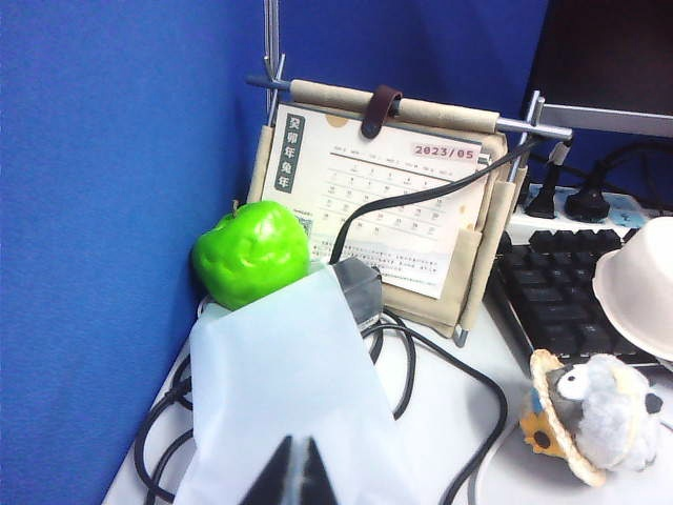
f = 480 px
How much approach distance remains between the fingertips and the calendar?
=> 27.7 cm
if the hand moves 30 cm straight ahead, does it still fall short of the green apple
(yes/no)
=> no
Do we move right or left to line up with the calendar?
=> right
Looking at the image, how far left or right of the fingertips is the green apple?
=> 5.4 cm to the left
